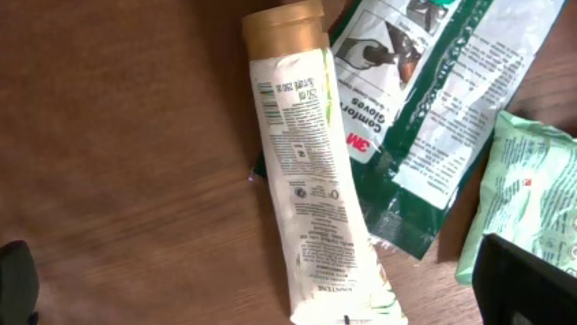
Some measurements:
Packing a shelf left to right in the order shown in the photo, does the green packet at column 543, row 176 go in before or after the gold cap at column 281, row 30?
after

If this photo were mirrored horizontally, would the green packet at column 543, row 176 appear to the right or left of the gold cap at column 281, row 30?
left

